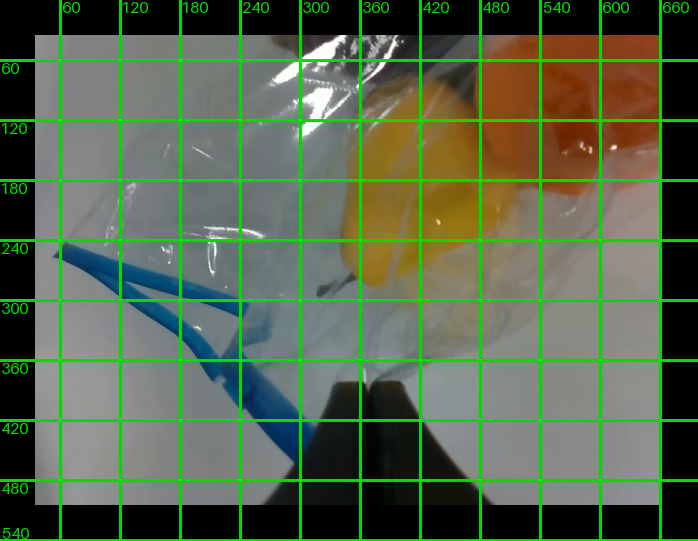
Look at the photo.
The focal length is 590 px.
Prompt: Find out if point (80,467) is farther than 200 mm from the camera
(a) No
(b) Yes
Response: b

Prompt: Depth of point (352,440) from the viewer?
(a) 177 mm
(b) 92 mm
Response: b

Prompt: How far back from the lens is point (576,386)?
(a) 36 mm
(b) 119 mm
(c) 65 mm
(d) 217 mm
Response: d

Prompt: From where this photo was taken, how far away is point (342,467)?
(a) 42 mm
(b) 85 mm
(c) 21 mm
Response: b

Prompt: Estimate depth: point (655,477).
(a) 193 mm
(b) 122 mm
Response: a

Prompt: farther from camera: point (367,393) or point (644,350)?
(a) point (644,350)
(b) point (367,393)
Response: a

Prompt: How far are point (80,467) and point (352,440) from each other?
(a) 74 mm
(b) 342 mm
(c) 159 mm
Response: b

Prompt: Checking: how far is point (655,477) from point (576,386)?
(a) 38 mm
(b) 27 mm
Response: a

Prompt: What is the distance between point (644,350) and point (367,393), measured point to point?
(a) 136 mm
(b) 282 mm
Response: a

